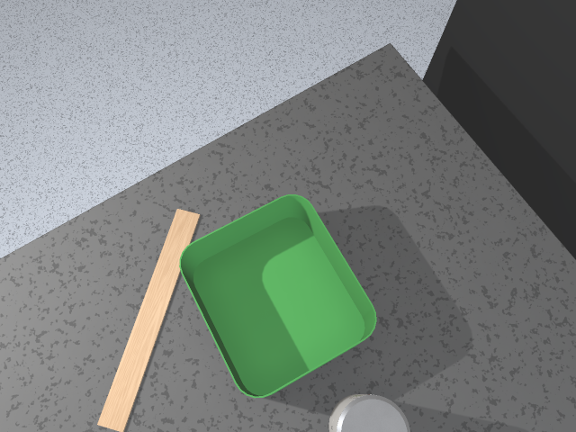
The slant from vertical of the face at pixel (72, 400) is 90 deg.
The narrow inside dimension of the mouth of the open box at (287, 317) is 6.8in.
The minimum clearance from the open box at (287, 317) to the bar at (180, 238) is 0.7in.
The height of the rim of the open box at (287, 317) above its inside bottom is 3.2in.
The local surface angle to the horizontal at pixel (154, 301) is 0 deg.
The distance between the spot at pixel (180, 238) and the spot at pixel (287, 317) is 7.1in.
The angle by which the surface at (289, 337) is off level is 0 deg.
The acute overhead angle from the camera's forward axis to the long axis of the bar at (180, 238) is 16 deg.
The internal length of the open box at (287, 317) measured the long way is 7.5in.
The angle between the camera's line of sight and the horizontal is 71 deg.
